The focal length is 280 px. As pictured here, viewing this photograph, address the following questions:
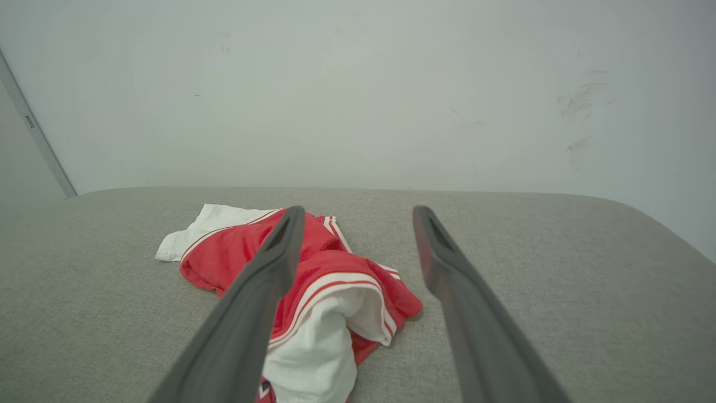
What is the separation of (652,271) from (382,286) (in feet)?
0.939

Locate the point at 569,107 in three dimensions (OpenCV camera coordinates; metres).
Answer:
(0.420, -0.179, 0.525)

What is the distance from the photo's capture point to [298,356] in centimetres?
15.7

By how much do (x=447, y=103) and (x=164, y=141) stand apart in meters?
0.730

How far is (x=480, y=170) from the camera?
0.614 m

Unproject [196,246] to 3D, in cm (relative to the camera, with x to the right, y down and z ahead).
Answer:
(-17.6, 5.3, 29.7)

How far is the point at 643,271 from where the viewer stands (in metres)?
0.263

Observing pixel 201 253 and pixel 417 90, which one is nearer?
pixel 201 253

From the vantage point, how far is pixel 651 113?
1.647ft

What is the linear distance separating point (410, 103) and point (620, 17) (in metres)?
0.390

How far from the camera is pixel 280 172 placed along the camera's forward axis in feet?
2.313

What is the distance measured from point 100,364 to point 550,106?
2.456ft

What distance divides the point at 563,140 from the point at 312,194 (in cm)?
52.3

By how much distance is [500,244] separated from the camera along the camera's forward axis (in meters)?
0.309

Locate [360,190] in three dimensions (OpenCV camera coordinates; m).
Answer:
(0.007, -0.014, 0.473)

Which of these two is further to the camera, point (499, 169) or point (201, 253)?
point (499, 169)

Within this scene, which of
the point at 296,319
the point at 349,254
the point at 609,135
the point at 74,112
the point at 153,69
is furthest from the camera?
the point at 74,112

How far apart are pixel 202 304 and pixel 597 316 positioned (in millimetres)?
353

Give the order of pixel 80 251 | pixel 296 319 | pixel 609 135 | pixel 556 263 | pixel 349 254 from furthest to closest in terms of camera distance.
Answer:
pixel 609 135 > pixel 80 251 > pixel 556 263 > pixel 349 254 > pixel 296 319

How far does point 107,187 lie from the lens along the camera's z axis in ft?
2.769

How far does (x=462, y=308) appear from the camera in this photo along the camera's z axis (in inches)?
2.67

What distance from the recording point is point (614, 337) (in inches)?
8.00

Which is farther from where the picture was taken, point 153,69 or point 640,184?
point 153,69
